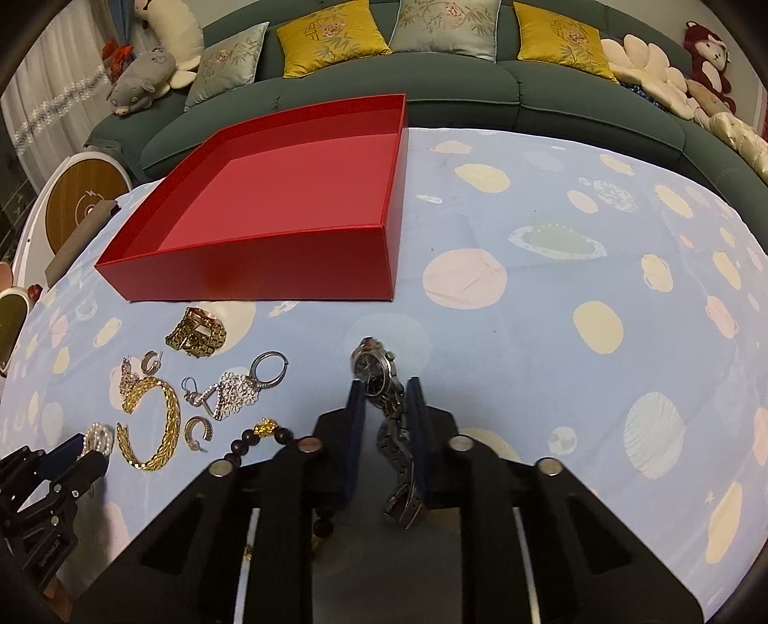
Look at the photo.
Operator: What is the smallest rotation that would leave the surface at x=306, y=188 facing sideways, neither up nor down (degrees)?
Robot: 90
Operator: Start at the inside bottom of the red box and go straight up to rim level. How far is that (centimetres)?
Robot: 5.0
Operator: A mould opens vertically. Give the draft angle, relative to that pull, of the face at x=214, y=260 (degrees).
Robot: 2
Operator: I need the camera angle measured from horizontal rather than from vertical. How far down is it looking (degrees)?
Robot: 55
